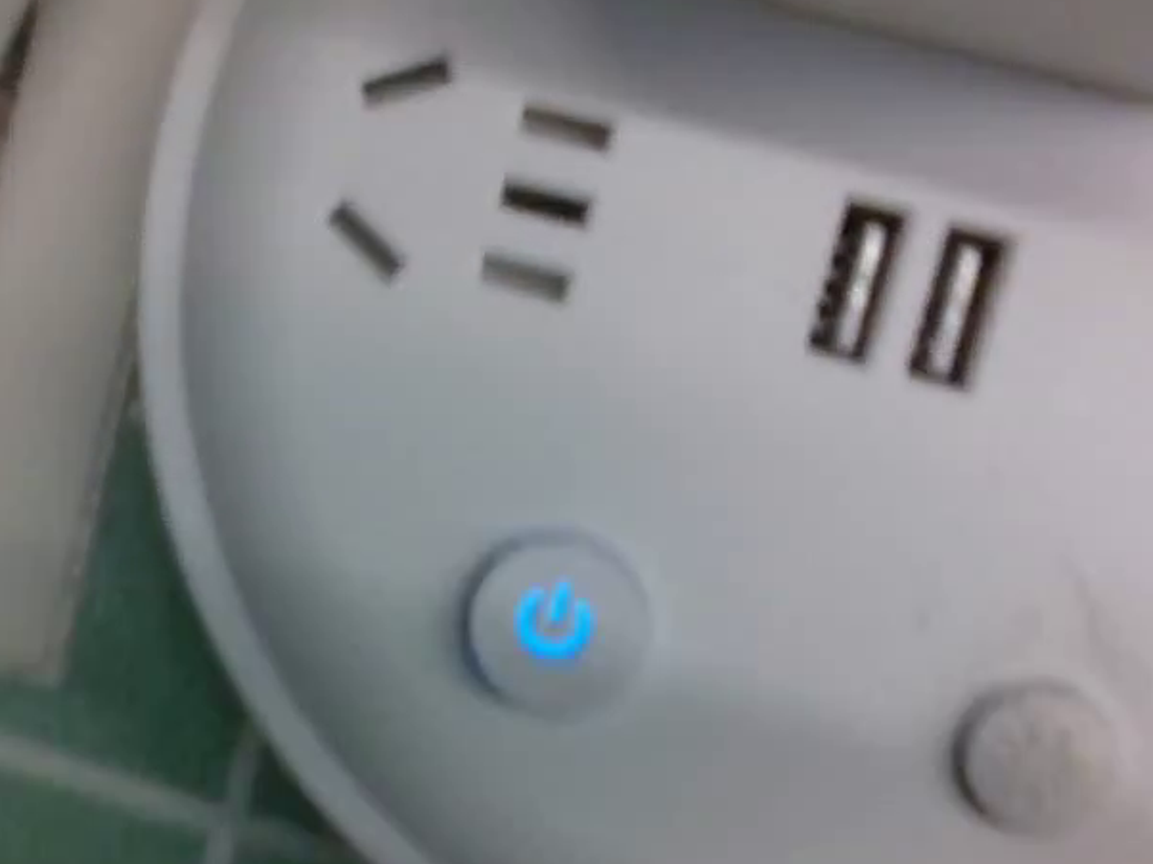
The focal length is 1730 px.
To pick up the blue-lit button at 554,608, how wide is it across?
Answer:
16mm
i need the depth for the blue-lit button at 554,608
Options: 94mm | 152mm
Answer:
152mm
